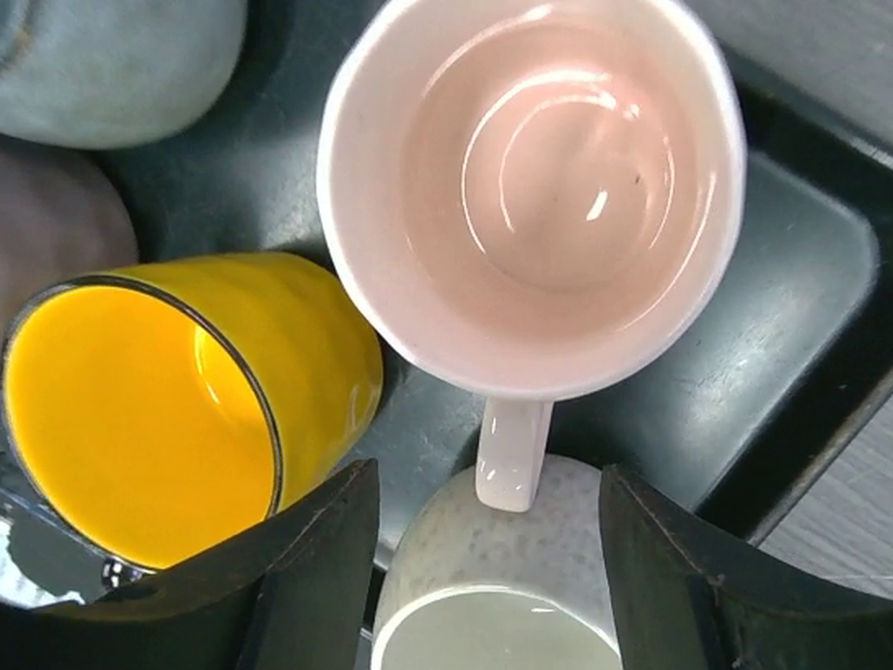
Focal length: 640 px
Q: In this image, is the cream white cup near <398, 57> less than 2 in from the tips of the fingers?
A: No
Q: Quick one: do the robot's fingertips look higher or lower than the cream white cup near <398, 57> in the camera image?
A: Lower
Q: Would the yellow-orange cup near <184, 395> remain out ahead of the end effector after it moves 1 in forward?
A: Yes
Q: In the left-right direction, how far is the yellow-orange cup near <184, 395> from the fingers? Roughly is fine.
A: 4 in left
